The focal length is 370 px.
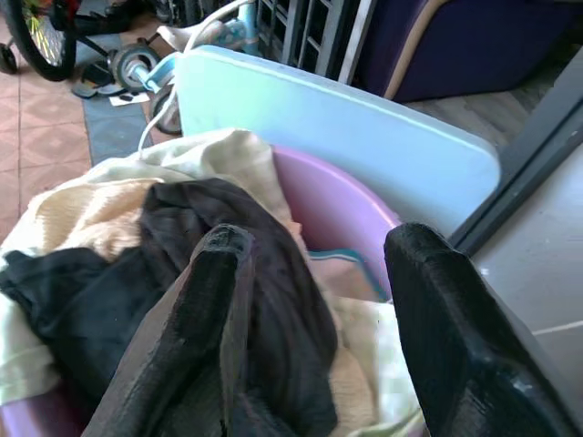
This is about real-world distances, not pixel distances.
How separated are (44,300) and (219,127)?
0.268 meters

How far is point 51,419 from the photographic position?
0.210 meters

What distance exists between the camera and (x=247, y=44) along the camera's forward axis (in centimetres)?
127.6

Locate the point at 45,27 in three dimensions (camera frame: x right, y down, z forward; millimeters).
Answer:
(-799, -604, 1185)

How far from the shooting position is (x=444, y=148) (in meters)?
0.360

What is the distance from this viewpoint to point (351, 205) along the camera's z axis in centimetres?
37.6

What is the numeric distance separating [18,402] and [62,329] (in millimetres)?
41

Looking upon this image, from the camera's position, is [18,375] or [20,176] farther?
[20,176]

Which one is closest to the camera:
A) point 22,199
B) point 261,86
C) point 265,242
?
point 265,242

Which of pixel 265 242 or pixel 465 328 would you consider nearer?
pixel 465 328

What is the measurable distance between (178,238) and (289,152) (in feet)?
0.547

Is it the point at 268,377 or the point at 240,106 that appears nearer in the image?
the point at 268,377

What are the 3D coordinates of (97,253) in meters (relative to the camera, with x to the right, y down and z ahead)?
(-0.127, 0.026, 0.240)

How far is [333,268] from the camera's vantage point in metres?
0.367

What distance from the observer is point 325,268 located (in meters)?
0.364

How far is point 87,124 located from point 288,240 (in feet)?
3.714

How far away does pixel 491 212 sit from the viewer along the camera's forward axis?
76.5cm

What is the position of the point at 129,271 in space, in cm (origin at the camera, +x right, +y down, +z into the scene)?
(-10.3, 3.7, 23.4)

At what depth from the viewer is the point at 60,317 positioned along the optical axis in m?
0.224

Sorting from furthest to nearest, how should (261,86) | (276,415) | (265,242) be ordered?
(261,86)
(265,242)
(276,415)

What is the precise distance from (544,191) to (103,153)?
1133mm

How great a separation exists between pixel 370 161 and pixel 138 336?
0.354 m

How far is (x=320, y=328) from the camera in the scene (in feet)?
0.828
